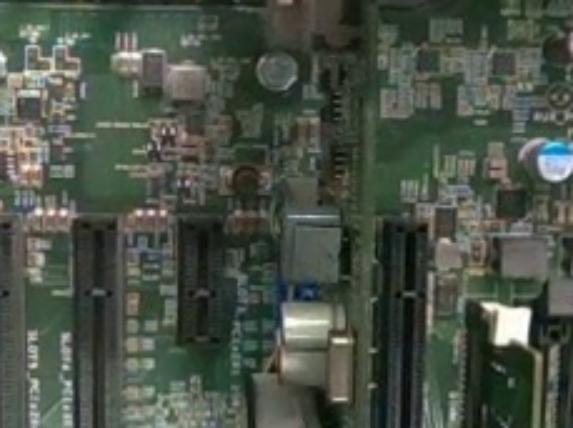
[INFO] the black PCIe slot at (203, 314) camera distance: 20 cm
